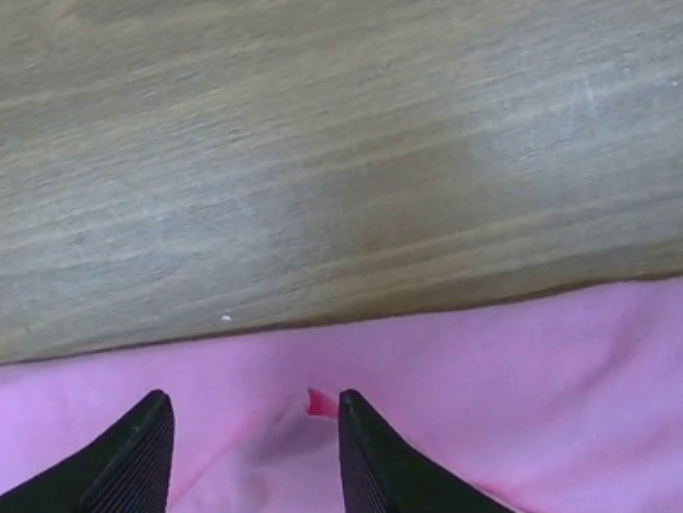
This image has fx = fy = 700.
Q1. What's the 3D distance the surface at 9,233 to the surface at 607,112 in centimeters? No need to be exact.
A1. 17 cm

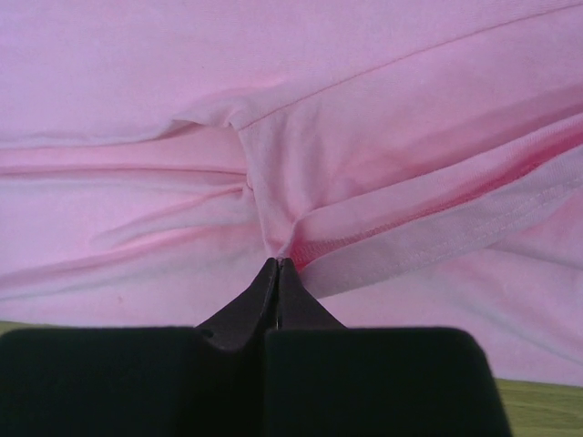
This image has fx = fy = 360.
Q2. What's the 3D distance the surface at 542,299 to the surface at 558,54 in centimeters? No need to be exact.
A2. 10 cm

